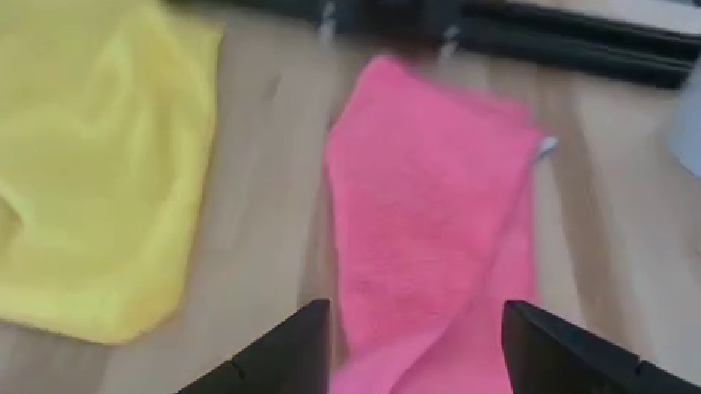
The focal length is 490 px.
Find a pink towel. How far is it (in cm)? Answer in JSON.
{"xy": [434, 144], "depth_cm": 35.1}
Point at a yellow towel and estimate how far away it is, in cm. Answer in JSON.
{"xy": [56, 76], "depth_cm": 32.3}
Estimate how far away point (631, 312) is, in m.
0.309
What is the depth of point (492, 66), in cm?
44.2
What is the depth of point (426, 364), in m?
0.247
